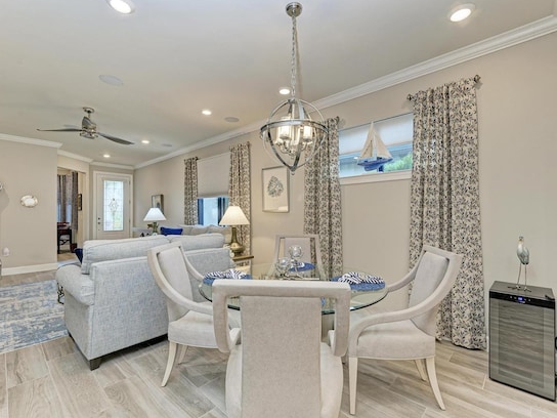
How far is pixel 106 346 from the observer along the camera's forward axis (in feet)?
7.66

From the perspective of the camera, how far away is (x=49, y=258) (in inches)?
243

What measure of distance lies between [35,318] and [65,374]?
1670 millimetres

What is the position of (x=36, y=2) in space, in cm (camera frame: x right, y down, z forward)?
(-180, -153, 211)

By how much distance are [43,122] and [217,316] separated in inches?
222

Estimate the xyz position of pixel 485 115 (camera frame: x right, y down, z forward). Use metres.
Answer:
(1.93, -0.87, 2.64)

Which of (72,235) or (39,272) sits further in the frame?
(72,235)

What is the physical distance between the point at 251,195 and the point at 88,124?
261cm

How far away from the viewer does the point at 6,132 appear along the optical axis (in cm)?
542

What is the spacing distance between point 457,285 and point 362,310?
36.5 inches

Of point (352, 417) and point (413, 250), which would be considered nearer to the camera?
point (352, 417)

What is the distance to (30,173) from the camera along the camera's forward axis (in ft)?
19.4

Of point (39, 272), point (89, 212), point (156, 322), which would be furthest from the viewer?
point (89, 212)

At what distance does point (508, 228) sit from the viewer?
2.52 meters

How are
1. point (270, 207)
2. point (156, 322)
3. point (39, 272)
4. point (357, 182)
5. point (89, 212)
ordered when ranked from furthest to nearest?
point (89, 212)
point (39, 272)
point (270, 207)
point (357, 182)
point (156, 322)

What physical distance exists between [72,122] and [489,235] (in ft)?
20.4

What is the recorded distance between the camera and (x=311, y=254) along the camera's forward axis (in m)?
3.29

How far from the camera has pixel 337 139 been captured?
3722 millimetres

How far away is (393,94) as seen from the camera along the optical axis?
329 cm

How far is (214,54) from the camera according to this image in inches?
111

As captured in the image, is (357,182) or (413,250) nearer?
(413,250)

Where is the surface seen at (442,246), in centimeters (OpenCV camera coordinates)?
(163, 37, 280)

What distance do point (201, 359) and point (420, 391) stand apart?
176 cm
